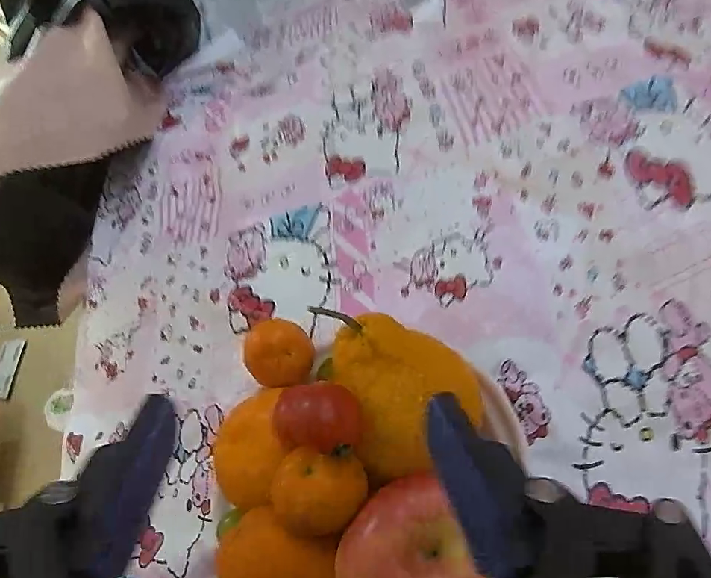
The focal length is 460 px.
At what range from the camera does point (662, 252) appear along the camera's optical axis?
0.24 m

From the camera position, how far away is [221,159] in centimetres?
48.9

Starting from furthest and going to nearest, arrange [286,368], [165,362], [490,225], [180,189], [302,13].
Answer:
[302,13] > [180,189] > [165,362] > [490,225] > [286,368]

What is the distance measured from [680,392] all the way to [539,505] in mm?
206

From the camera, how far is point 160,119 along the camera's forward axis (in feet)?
1.82

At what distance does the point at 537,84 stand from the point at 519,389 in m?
0.26

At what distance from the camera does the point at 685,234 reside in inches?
9.41

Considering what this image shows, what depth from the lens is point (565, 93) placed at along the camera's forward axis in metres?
0.33

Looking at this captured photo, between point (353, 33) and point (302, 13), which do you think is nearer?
point (353, 33)

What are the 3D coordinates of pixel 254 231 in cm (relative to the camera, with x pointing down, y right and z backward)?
(-5.4, -9.5, -42.4)

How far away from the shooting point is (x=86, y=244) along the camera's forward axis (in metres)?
0.49

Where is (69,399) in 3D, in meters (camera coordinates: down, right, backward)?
(0.235, -0.590, -0.805)

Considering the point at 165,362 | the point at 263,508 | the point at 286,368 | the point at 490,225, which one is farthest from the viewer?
the point at 165,362

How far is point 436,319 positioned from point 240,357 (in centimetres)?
15.8

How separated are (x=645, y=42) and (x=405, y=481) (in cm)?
41.1

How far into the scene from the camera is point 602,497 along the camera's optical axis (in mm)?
208

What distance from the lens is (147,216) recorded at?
486 mm

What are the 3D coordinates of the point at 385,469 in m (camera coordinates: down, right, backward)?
(0.084, 0.015, -0.204)

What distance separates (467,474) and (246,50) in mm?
731

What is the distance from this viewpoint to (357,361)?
0.22m

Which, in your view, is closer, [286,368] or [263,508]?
[263,508]

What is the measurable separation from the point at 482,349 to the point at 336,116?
0.949 ft

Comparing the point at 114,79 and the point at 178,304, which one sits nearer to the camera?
the point at 178,304
